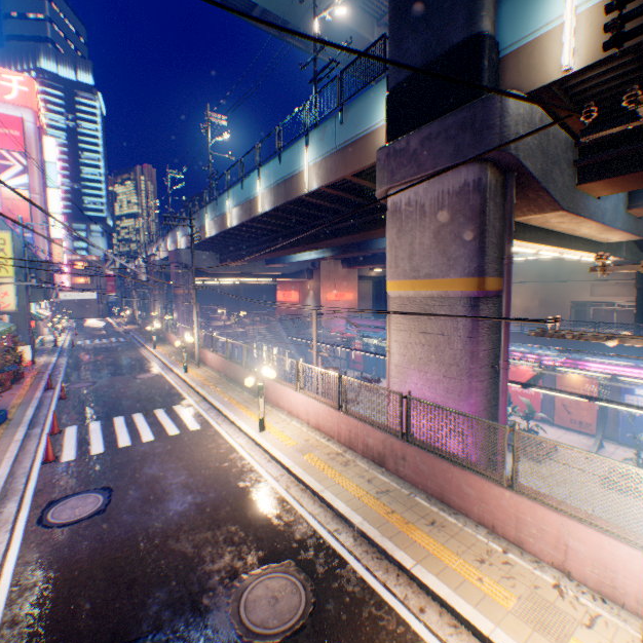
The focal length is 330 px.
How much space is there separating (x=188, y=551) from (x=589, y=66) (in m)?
12.6

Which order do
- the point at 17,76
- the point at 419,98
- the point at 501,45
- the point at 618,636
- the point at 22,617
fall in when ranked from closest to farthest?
the point at 618,636 < the point at 22,617 < the point at 501,45 < the point at 419,98 < the point at 17,76

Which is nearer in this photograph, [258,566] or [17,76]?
[258,566]

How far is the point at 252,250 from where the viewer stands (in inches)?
1096

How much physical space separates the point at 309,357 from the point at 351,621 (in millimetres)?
36890

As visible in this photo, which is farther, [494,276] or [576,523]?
[494,276]

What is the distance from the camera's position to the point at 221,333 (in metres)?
41.1

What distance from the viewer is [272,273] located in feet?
131

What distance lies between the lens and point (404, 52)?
9.42 meters

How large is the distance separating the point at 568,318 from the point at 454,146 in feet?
146

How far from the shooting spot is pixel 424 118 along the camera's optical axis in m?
8.93

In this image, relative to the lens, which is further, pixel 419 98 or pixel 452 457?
pixel 419 98

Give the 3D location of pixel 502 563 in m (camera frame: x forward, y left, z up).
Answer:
(5.78, -3.19, -4.25)

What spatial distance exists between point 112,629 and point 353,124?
48.2ft

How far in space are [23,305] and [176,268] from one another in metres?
12.5

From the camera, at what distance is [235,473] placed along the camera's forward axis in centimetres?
921

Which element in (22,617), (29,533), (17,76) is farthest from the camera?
(17,76)

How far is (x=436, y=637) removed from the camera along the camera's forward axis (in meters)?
4.78

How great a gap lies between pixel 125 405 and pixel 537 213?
17.6 metres

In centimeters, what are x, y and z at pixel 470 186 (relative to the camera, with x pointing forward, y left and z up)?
(803, -368, 333)

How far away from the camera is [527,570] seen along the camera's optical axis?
5.62 metres

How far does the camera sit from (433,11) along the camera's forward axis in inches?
338

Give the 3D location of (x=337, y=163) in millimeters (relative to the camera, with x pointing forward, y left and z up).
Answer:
(13240, -644, 6382)
